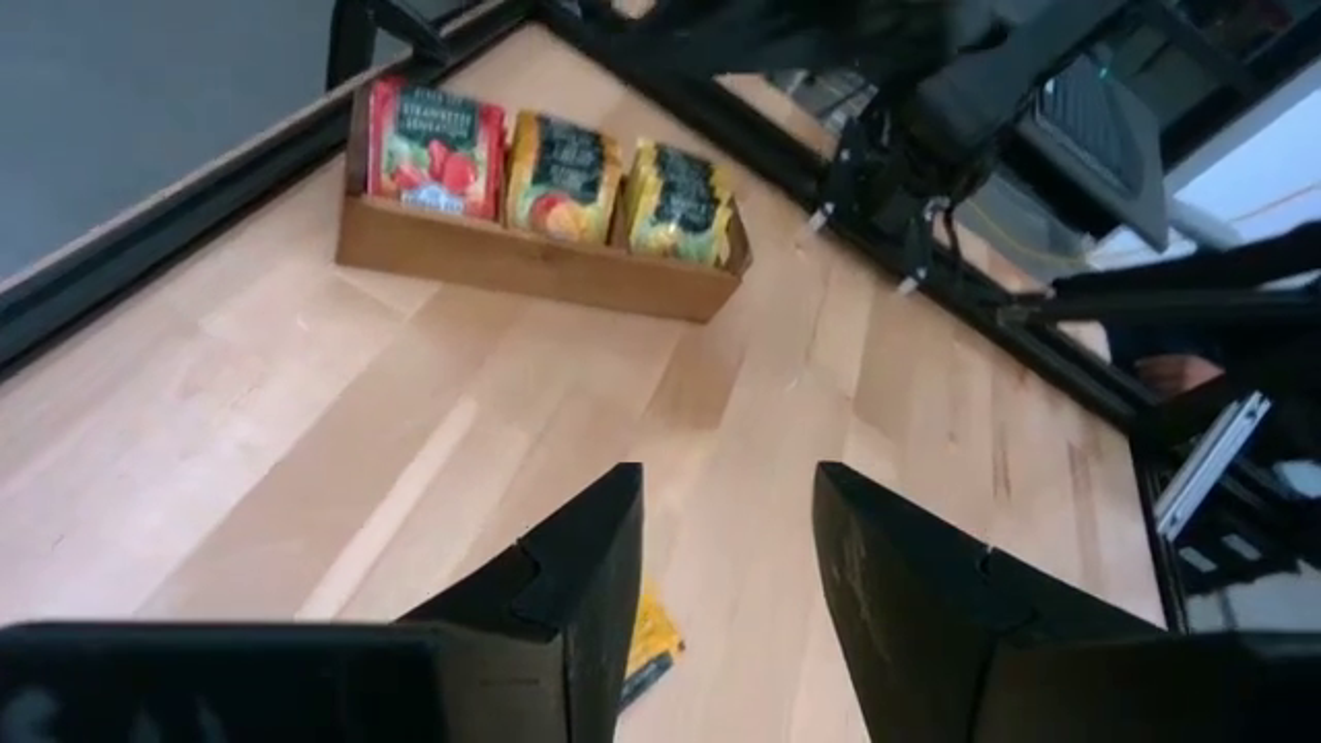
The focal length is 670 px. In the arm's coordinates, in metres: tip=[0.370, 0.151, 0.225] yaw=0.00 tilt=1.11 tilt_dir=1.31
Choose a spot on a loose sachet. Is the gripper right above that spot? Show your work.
Loose sachet: at (651, 640)
Where the gripper would land: below the image
Gap right in the image ≈ 0.093 m
Gap up in the image ≈ 0.055 m
Image right, in the arm's axes = (cos(yaw), sin(yaw)) = (cos(0.00), sin(0.00)) = (1.000, 0.000)
Image up, in the arm's axes = (-sin(yaw), cos(yaw)) = (0.000, 1.000)
Move = gap right × image right + gap up × image up = 0.093 × (1.000, 0.000) + 0.055 × (0.000, 1.000) = (0.093, 0.055) m
New position = tip + move = (0.370, 0.151) + (0.093, 0.055) = (0.463, 0.206) m
Distance to move = √(0.093² + 0.055²) = 0.108 m
Lined up (within 0.02 m)? 0.108 ≥ 0.02, so no
